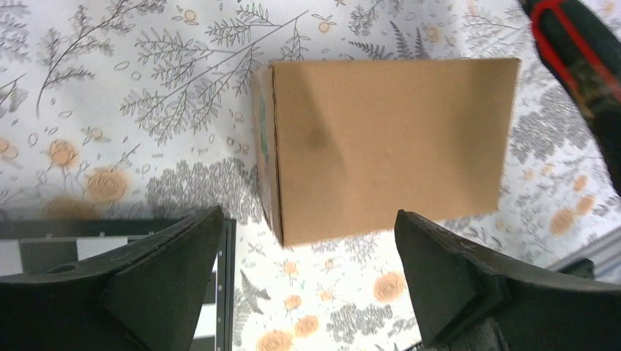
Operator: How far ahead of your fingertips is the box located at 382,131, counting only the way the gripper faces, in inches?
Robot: About 2.9 inches.
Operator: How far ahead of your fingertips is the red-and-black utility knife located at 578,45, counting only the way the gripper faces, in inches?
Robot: About 3.5 inches.
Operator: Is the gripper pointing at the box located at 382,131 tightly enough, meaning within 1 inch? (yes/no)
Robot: no
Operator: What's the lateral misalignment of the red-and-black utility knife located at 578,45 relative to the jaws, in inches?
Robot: Looks like 6.0 inches to the right.
